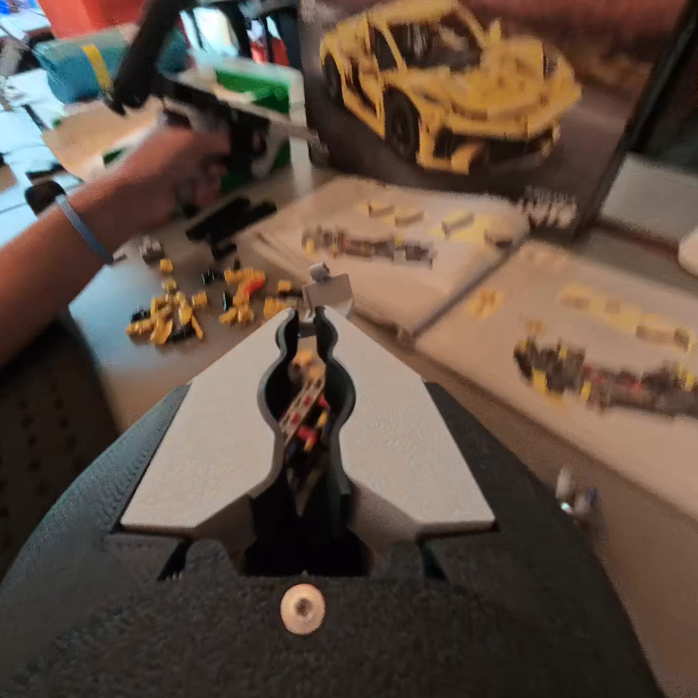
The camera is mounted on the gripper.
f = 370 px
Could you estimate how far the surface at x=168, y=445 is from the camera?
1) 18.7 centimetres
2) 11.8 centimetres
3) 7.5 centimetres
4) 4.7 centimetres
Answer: 3
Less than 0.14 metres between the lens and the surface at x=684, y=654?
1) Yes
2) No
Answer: 2
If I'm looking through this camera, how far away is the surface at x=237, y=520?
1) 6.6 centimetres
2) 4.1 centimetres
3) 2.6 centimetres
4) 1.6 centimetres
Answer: 1
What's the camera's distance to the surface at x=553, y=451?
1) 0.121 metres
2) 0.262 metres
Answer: 2
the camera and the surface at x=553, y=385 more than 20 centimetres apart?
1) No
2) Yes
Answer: 2
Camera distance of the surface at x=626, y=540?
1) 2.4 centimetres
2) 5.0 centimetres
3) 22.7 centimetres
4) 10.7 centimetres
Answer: 3
